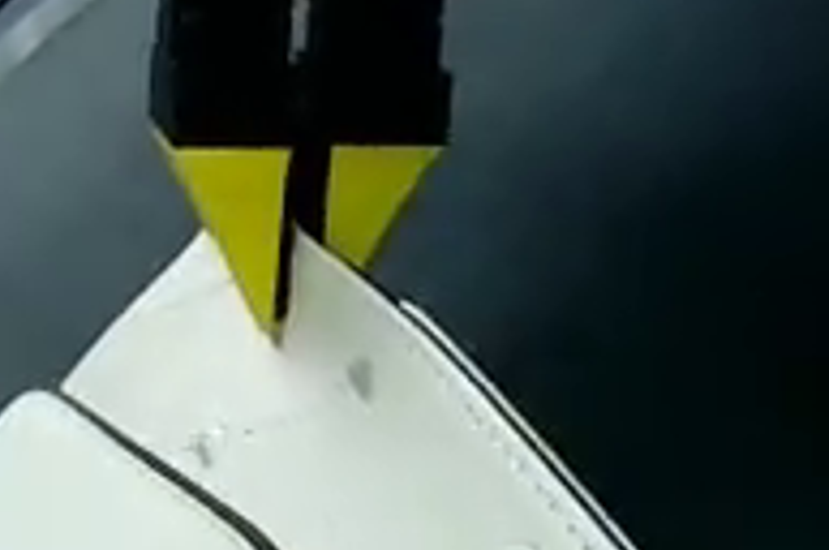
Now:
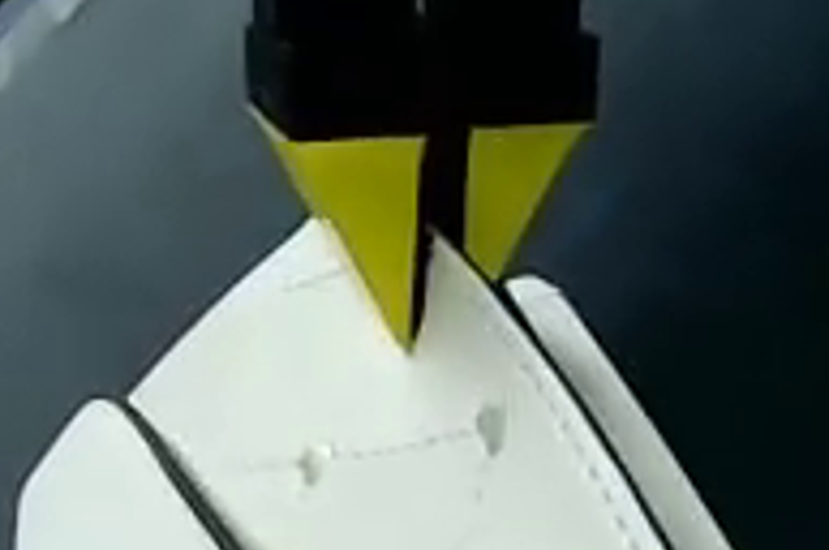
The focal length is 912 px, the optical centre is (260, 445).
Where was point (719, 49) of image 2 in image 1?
[625, 113]
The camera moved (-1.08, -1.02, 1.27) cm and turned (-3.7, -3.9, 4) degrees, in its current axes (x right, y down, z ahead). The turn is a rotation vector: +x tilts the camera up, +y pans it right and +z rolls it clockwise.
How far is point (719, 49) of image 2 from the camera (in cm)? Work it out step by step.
In image 1: (625, 113)
Lens distortion: too large to triangulate
Estimated depth: about 20.0 cm
